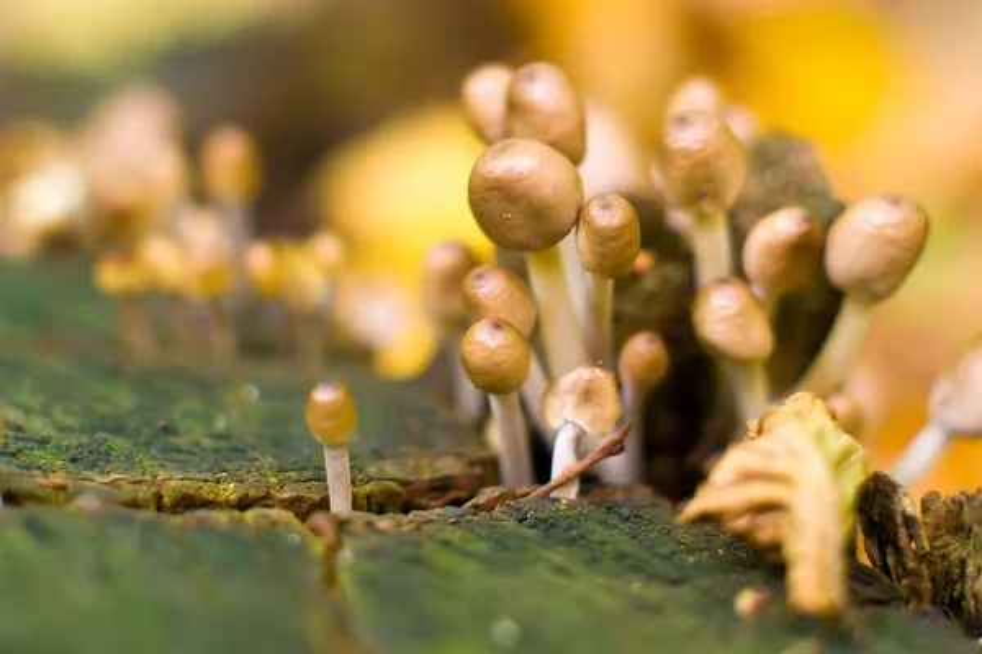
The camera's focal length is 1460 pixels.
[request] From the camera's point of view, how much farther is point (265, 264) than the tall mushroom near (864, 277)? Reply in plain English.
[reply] Something like 36 mm.
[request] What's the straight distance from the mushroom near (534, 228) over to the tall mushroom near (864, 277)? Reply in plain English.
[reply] About 41 mm, straight-line.
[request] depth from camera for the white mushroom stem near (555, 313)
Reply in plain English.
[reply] Approximately 175 mm.
